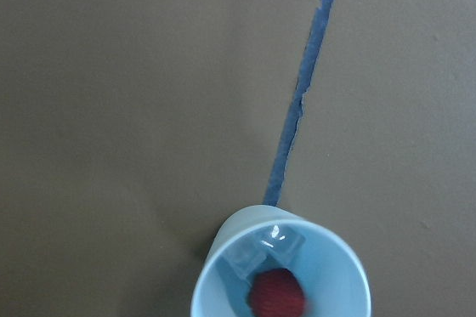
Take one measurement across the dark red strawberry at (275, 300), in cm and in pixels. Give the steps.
True size ≈ 3.0 cm
Endpoints: (254, 313), (300, 287)
Apparent size = √((300 - 254)² + (313 - 287)²) = 53 px
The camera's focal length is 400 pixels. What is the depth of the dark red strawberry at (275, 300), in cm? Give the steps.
Depth = focal length × true size / apparent size = 400 × 3.0 / 53 = 22.6 cm
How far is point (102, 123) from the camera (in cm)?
23.3
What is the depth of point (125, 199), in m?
0.237
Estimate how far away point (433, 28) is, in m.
0.261
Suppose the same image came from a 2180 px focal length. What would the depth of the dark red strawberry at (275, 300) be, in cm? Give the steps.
Depth = focal length × true size / apparent size = 2180 × 3.0 / 53 = 123.4 cm
